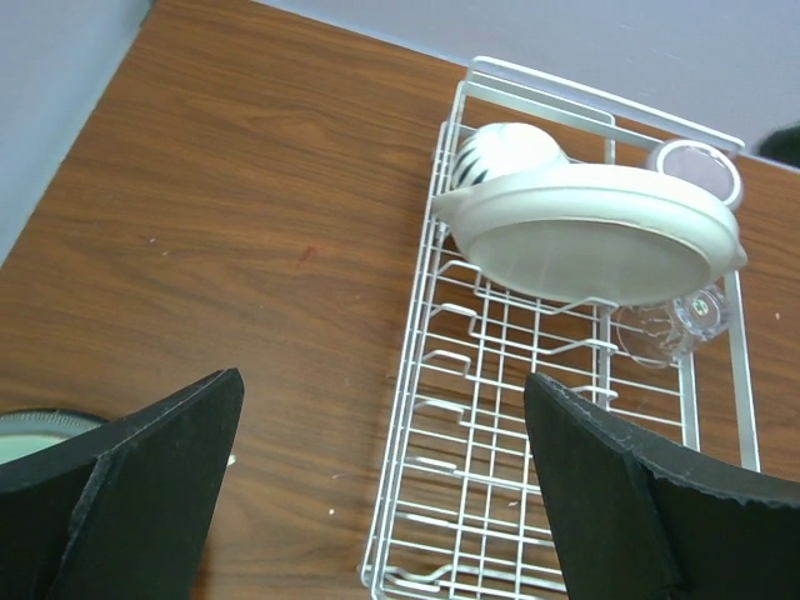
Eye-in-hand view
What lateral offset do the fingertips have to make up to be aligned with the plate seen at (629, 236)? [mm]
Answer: right: 139 mm
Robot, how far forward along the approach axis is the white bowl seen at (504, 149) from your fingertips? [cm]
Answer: about 28.4 cm
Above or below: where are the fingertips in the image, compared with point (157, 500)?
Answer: above
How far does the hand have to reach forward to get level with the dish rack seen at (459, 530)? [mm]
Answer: about 42 mm
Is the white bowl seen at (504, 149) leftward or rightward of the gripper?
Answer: right
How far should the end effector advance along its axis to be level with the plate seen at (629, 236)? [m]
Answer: about 0.138 m
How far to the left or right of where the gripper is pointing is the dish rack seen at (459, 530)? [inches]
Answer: right: 1.9 in
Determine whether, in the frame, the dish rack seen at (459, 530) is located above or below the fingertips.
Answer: below
